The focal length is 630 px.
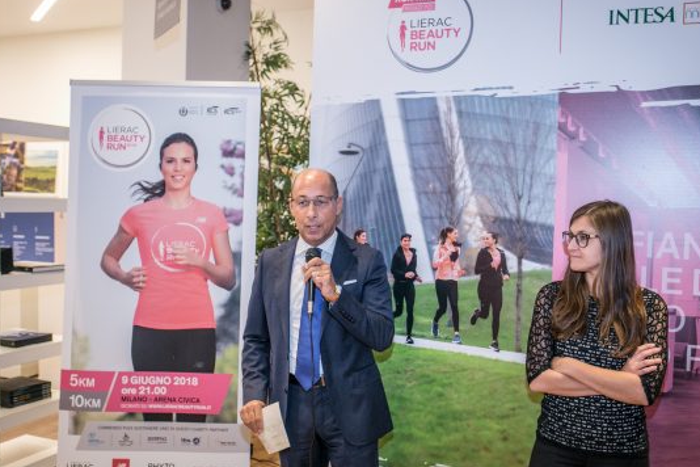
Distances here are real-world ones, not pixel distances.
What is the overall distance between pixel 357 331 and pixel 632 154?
1.66 metres

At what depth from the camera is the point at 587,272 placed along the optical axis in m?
2.21

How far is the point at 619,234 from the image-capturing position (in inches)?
83.5

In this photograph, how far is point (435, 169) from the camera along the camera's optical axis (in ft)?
10.6

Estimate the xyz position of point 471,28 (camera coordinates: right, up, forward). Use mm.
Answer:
(609, 1031, 3142)

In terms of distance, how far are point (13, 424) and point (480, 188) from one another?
3.10m

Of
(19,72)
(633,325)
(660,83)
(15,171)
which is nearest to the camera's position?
(633,325)

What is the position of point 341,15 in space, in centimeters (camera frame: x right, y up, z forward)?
(-5, 116, 334)

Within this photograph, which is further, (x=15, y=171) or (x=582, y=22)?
(x=15, y=171)

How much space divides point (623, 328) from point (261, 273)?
1317mm

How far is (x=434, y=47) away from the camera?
3.19 metres

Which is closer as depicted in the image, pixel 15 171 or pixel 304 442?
pixel 304 442

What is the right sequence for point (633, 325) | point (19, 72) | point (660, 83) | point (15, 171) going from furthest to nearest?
point (19, 72), point (15, 171), point (660, 83), point (633, 325)

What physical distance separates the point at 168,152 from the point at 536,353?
1.84 metres

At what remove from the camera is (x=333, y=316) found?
2.18 meters

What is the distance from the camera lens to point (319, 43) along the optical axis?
133 inches

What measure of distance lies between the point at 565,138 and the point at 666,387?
125cm

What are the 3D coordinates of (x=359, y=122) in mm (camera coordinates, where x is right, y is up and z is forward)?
(52, 586, 3320)

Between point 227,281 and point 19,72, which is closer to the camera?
point 227,281

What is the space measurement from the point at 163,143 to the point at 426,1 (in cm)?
150

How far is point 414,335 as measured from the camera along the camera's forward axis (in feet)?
10.8

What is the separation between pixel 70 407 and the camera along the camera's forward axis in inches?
115

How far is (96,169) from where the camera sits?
294cm
